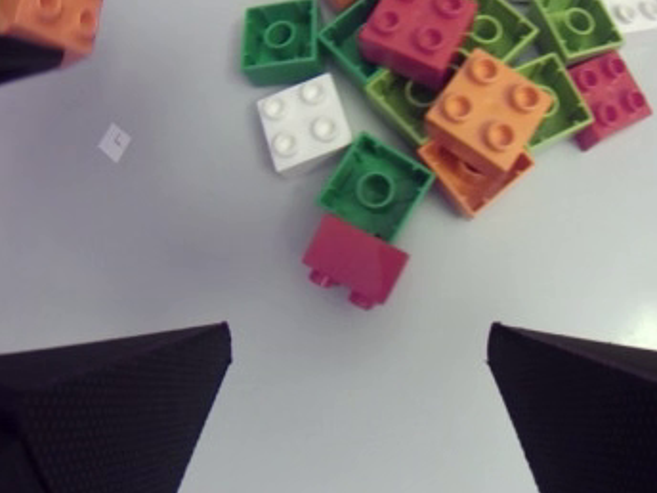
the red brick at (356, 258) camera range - 14.4cm.
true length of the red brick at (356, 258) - 3.1cm.
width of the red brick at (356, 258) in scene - 2.0cm.
